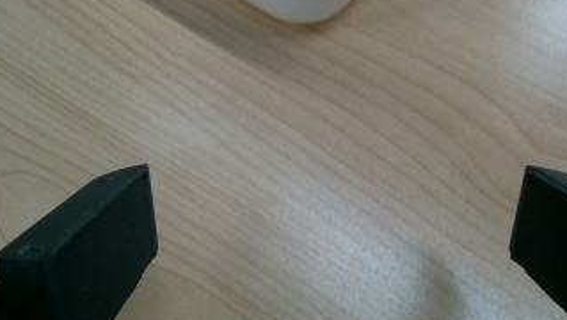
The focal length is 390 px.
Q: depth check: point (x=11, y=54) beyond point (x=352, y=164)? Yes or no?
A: Yes
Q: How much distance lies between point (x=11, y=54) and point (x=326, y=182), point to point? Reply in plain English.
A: The actual distance between point (x=11, y=54) and point (x=326, y=182) is close to 139mm.
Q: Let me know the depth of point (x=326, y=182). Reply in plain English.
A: Looking through the camera, point (x=326, y=182) is about 131mm away.
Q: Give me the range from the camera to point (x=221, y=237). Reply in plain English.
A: The depth at point (x=221, y=237) is 123mm.
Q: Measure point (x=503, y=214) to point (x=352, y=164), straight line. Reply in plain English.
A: The segment joining point (x=503, y=214) and point (x=352, y=164) has a length of 52mm.
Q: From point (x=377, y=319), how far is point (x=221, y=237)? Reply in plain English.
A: The real-world distance between point (x=377, y=319) and point (x=221, y=237) is approximately 53mm.
